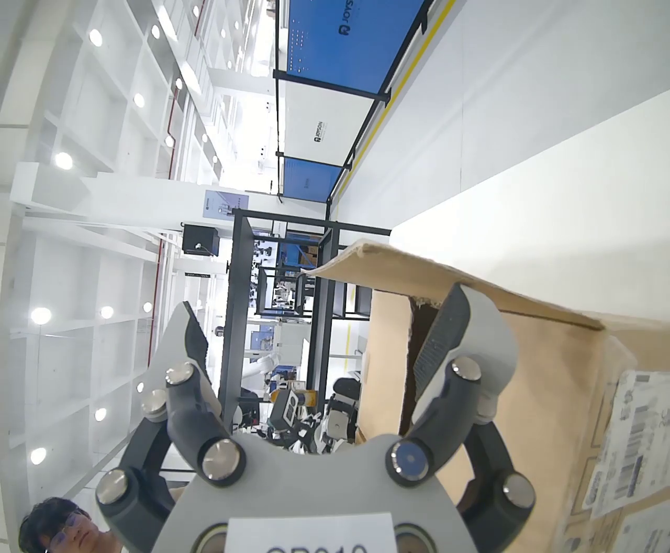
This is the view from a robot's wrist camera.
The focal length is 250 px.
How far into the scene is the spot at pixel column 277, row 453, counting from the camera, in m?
Around 0.06m.

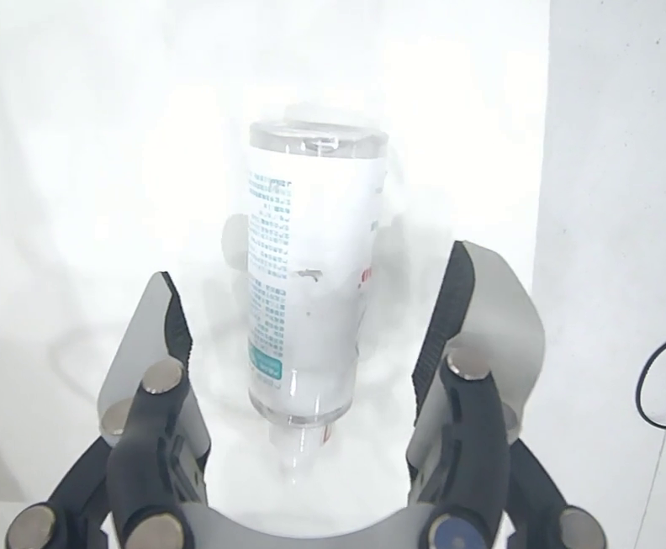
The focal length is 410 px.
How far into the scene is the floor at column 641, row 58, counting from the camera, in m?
Around 0.60m.

